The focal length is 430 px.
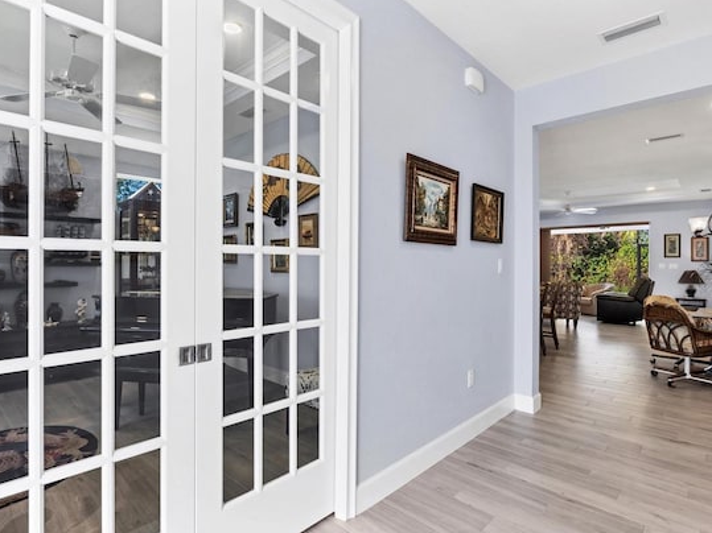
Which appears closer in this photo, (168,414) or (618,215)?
(168,414)

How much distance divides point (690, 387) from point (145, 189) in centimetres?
538

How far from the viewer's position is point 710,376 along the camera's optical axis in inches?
191

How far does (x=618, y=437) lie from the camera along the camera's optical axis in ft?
10.4

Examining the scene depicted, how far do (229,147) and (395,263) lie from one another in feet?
3.67

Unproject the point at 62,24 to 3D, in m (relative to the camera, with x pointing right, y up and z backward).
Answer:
(-0.87, 0.72, -1.21)

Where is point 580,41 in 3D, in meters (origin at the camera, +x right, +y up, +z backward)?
(1.47, 1.48, -2.89)

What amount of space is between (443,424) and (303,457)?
117 cm

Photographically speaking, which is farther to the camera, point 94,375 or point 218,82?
point 218,82

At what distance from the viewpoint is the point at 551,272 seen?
12845 mm

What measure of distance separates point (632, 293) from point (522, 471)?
8290 mm

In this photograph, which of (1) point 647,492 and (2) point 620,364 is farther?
(2) point 620,364

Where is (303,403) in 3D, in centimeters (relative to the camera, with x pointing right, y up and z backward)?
(-24, -62, -193)

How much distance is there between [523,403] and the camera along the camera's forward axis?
3663 millimetres

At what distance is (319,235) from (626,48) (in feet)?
8.55

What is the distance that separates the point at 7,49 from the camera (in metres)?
1.10

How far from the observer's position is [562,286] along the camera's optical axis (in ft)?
24.3

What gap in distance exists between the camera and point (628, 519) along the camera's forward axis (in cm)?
215

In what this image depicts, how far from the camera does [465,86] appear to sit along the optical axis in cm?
299

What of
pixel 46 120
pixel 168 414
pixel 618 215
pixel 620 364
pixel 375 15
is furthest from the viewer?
pixel 618 215

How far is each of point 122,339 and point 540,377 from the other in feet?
15.0

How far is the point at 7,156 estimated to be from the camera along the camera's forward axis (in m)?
1.12

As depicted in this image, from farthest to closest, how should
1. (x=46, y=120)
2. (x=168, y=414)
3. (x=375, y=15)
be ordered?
1. (x=375, y=15)
2. (x=168, y=414)
3. (x=46, y=120)
